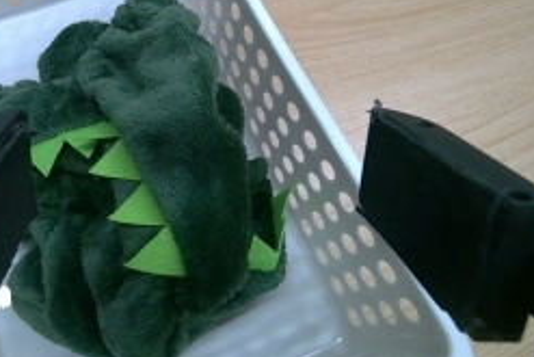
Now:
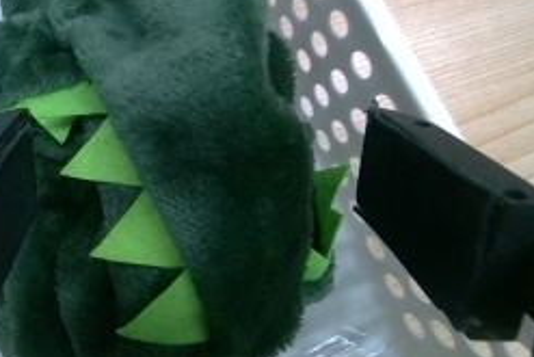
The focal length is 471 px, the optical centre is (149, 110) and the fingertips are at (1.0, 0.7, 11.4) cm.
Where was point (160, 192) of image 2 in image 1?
[151, 177]
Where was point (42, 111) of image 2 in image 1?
[74, 138]
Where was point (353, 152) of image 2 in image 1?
[297, 179]
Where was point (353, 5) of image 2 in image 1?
[284, 71]
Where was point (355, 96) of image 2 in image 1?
[293, 135]
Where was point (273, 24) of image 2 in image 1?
[237, 87]
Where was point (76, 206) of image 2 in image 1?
[94, 209]
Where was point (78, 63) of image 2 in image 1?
[100, 107]
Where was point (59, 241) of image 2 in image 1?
[83, 231]
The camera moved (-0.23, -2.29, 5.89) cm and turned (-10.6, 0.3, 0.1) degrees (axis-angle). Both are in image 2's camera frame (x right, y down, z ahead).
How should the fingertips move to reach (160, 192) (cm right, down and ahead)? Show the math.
In image 1: (151, 177)
Lens distortion: small
Without the rotation = (151, 177) rotated by (10.6, -0.3, -0.1) degrees = (149, 89)
Shift in y = 89 - 192 = -103 px
Pixels from centre = 89 - 110 = -21 px
Depth = (focal length * move down - pixels from centre * move ahead) / shift = (471 * (-2.29) - (-21) * 5.89) / (-103) = (-1078.59 - (-123.69)) / (-103) = -954.9 / (-103) = 9.3 cm
Right of the camera = (x - centre x) * depth / focal length = (160 - 149) * 9.3 / 471 = 0.2 cm
Down from the camera = (y - centre y) * depth / focal length = (192 - 110) * 9.3 / 471 = 1.6 cm
Offset = (right, down, depth) - fingertips = (0.2, 1.6, 9.3) - (1.0, 0.7, 11.4) = (-0.8, 0.9, -2.1) cm
Would closing now pinch that exact spot? yes
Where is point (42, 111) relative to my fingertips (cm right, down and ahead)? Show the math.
In image 1: (74, 138)
Lens distortion: small
Without the rotation = (74, 138) rotated by (10.6, -0.3, -0.1) degrees = (71, 51)
Shift in y = 51 - 111 = -60 px
Pixels from centre = 51 - 110 = -59 px
Depth = (focal length * move down - pixels from centre * move ahead) / shift = (471 * (-2.29) - (-59) * 5.89) / (-60) = (-1078.59 - (-347.51)) / (-60) = -731.08 / (-60) = 12.2 cm
Right of the camera = (x - centre x) * depth / focal length = (42 - 149) * 12.2 / 471 = -2.8 cm
Down from the camera = (y - centre y) * depth / focal length = (111 - 110) * 12.2 / 471 = 0.0 cm
Offset = (right, down, depth) - fingertips = (-2.8, 0.0, 12.2) - (1.0, 0.7, 11.4) = (-3.8, -0.7, 0.8) cm
Would closing now pinch that exact spot? maybe
